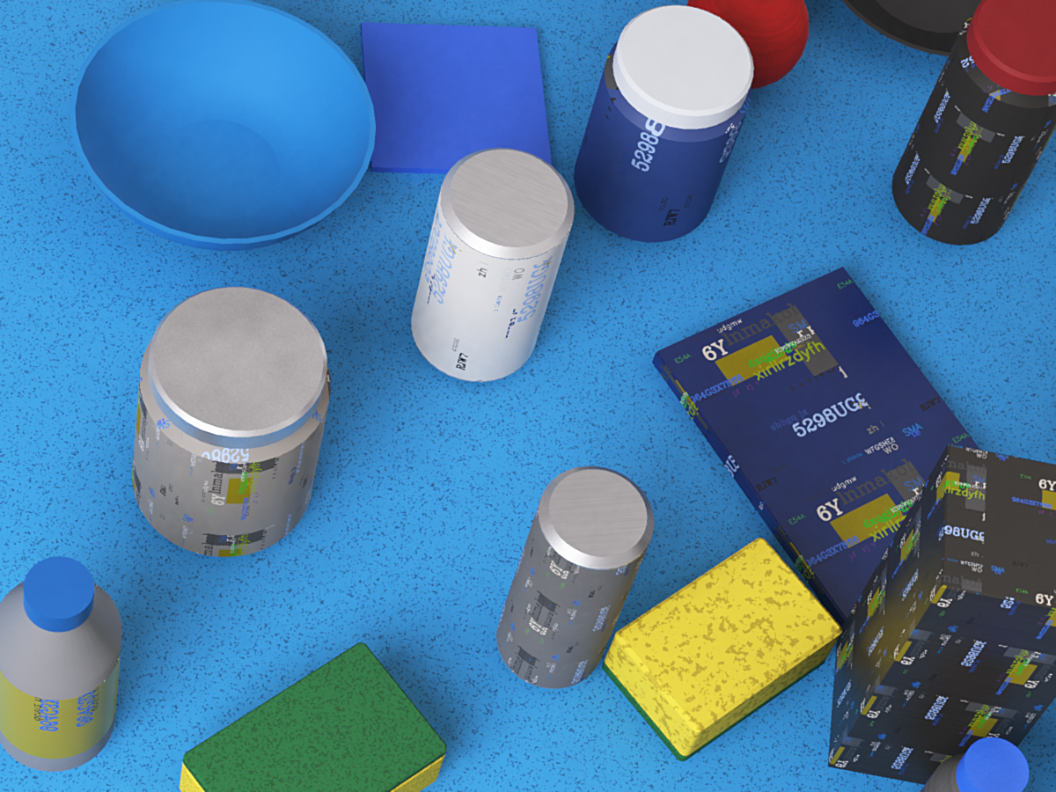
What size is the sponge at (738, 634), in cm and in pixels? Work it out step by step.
Real span ≈ 10.3 cm
Edges: (635, 707), (806, 587)
Span in pixels = √((806 - 635)² + (707 - 587)²) = 209 px
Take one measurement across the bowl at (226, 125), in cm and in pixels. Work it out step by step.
Real span ≈ 15.7 cm
Edges: (70, 125), (375, 125)
Span in pixels = 375 - 70 = 305 px
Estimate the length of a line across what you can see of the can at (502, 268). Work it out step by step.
Real span ≈ 6.4 cm
Edges: (428, 245), (552, 284)
Span in pixels = √((552 - 428)² + (284 - 245)²) = 130 px
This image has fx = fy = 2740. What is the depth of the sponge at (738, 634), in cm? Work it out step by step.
Depth = focal length · real span / span in pixels = 2740 · 10.3 / 209 = 135.0 cm
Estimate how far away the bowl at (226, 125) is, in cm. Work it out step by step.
Depth = focal length · real span / span in pixels = 2740 · 15.7 / 305 = 141.0 cm
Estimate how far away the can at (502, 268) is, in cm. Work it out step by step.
Depth = focal length · real span / span in pixels = 2740 · 6.4 / 130 = 134.9 cm
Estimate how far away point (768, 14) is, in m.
1.496
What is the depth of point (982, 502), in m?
1.198
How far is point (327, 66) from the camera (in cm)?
145.8
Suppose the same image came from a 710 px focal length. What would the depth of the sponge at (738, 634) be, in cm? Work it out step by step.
Depth = focal length · real span / span in pixels = 710 · 10.3 / 209 = 35.0 cm
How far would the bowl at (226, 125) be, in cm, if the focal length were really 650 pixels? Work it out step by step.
Depth = focal length · real span / span in pixels = 650 · 15.7 / 305 = 33.5 cm
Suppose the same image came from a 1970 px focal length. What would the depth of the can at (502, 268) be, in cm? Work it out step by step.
Depth = focal length · real span / span in pixels = 1970 · 6.4 / 130 = 97.0 cm
